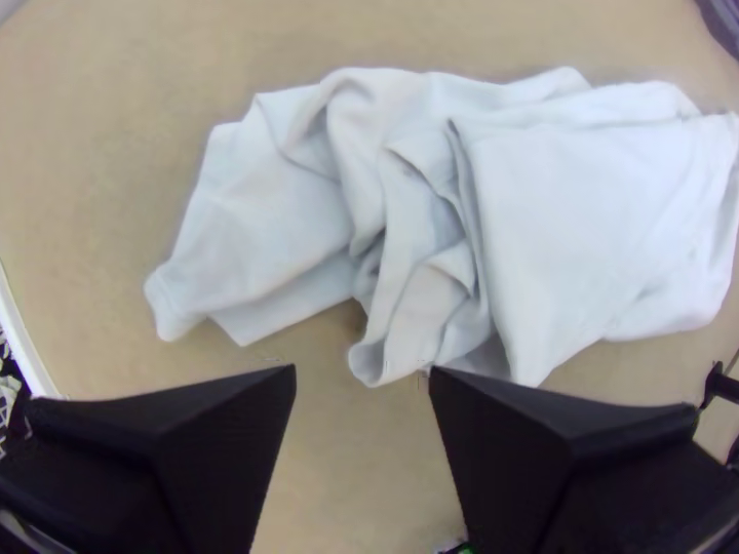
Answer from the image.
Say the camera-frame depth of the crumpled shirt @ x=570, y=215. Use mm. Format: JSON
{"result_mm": 155}
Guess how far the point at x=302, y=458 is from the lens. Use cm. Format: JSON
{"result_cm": 21.0}
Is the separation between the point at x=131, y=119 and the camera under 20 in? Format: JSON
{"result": true}
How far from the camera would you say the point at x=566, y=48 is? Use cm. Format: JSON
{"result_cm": 21.5}
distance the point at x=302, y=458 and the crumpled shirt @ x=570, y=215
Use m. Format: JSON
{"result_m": 0.216}
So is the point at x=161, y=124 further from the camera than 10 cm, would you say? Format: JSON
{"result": true}
